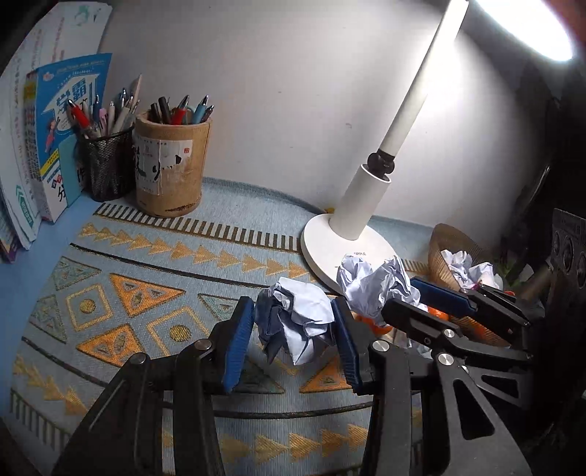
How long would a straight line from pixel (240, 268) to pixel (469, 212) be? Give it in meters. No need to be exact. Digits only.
0.50
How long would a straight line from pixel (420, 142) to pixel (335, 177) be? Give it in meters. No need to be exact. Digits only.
0.16
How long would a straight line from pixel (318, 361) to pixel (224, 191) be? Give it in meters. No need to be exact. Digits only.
0.27
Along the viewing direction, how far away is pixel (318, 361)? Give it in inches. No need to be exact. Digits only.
7
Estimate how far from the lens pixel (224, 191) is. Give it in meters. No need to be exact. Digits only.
0.33
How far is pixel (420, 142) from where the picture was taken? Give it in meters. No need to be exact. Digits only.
0.29
